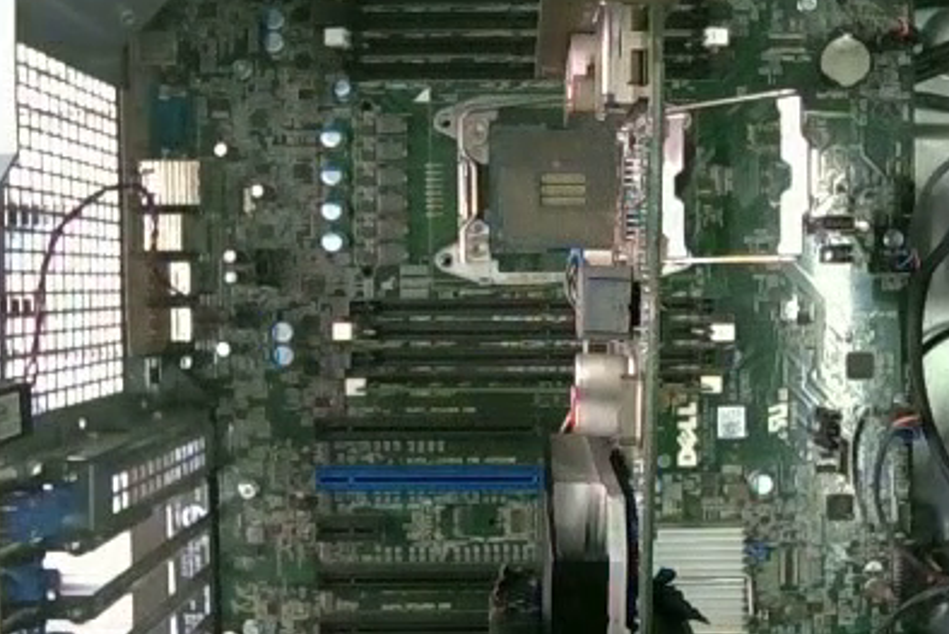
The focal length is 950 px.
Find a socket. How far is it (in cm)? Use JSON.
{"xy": [535, 179], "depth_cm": 38.1}
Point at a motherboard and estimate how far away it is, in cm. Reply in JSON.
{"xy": [258, 215], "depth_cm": 38.3}
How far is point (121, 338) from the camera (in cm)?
34.6
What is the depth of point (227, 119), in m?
0.38
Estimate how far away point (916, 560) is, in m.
0.38
